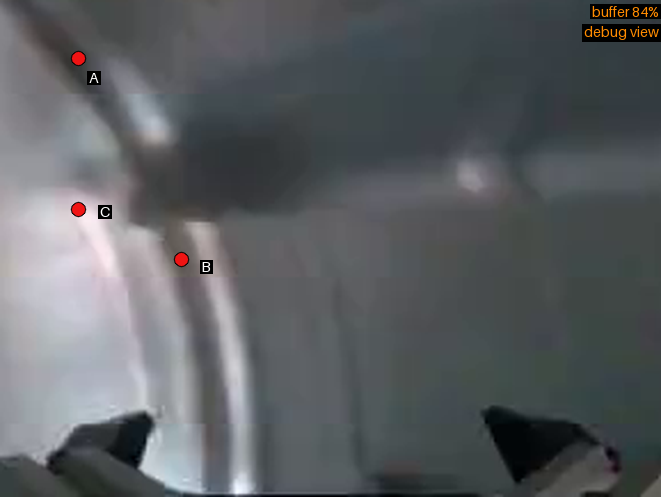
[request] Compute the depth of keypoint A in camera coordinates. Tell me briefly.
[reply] Somewhere near 31.0 cm.
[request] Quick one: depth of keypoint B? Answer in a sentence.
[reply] The depth is 35.0 cm.
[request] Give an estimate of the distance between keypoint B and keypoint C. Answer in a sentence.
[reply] It comes to 5.2 cm.
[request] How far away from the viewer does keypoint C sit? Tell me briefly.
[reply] Somewhere near 33.5 cm.
